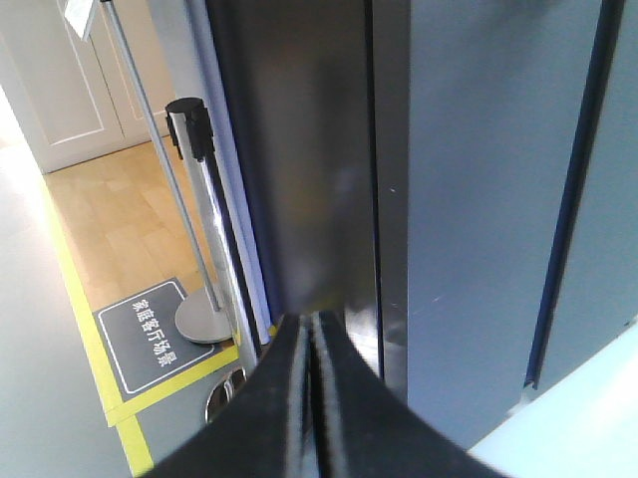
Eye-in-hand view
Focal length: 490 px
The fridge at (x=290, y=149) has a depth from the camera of 910 millimetres.
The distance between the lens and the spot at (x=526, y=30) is 634 millimetres.
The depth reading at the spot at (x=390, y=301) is 799 millimetres.
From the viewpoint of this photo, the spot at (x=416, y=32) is 543 millimetres away.
